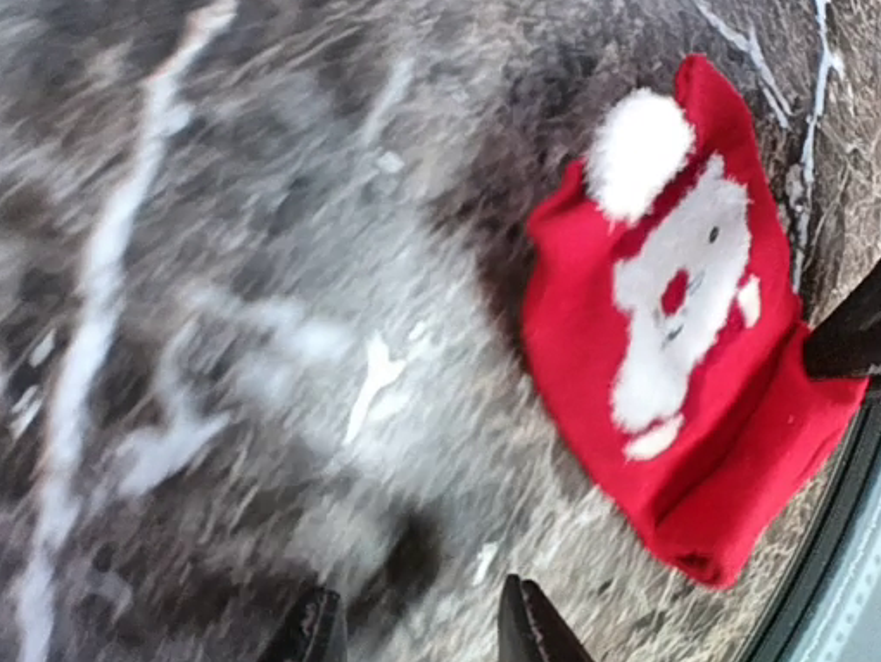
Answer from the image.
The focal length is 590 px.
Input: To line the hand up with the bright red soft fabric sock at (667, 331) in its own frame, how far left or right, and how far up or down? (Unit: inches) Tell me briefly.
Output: Go 2.0 in to the right and 1.2 in up.
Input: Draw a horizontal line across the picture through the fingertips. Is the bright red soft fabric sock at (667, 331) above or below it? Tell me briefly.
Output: In the picture, the bright red soft fabric sock at (667, 331) is above the fingertips.
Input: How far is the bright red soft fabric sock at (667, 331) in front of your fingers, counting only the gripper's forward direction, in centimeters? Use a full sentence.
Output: The bright red soft fabric sock at (667, 331) lies ahead of the gripper tips, along the gripper axis, by 4.1 cm.
